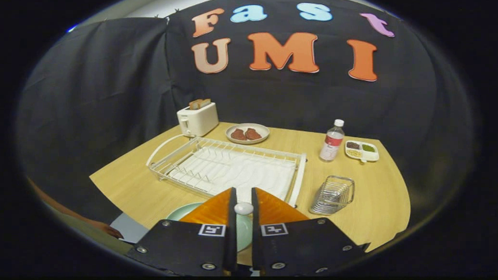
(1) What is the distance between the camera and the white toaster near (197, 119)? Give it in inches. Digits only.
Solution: 26.9
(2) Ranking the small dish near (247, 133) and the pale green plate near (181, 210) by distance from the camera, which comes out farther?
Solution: small dish
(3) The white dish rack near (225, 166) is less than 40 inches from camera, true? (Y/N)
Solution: Y
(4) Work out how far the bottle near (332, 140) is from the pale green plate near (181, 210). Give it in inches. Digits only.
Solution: 19.8
